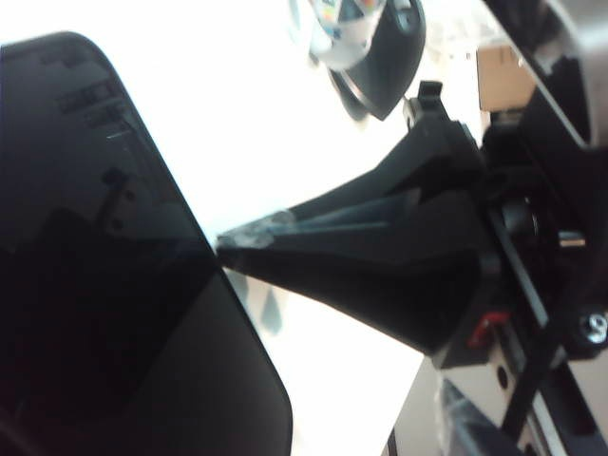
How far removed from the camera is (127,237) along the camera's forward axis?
0.11 metres

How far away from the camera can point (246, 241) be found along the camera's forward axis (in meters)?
0.14

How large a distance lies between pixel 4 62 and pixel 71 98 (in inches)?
0.64

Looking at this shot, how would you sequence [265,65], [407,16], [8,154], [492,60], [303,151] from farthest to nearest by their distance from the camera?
[492,60], [407,16], [303,151], [265,65], [8,154]

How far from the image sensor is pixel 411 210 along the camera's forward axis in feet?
0.46

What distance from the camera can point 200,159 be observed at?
0.495 ft

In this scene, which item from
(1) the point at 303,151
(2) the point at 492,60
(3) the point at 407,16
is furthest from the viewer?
(2) the point at 492,60

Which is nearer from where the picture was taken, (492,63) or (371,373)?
(371,373)

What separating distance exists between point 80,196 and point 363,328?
22.2 centimetres

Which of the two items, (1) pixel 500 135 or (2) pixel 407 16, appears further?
(2) pixel 407 16

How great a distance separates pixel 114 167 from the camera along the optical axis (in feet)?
0.36

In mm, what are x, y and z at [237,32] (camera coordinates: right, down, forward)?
(-30, -78, 173)

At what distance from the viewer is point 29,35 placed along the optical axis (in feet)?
0.33

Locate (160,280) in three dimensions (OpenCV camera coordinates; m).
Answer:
(-0.041, 0.014, 0.118)

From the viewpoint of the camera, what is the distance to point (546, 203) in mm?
128

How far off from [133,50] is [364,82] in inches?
6.40

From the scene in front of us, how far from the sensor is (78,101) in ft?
0.36

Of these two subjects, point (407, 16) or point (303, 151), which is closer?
point (303, 151)

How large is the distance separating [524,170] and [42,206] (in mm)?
128

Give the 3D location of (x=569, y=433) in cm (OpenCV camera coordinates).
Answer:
(6.2, 5.0, 10.5)

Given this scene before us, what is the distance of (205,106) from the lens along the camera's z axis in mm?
155

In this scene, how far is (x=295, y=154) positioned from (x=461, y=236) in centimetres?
11.5

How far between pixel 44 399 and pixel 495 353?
0.12 meters
